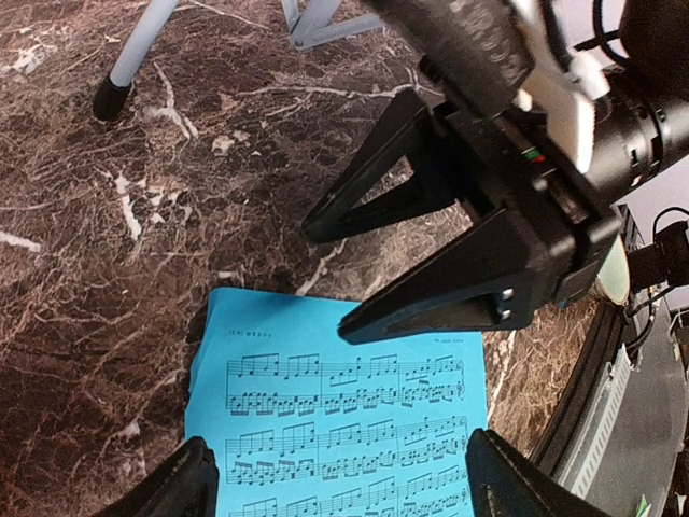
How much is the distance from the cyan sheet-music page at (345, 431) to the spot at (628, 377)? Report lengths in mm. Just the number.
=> 449
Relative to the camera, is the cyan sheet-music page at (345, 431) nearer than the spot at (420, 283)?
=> no
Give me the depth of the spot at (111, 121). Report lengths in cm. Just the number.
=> 18.3
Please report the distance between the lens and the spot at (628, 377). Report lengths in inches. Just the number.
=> 15.1
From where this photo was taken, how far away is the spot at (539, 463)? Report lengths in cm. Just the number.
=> 25.8
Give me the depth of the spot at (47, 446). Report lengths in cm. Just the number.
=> 12.1
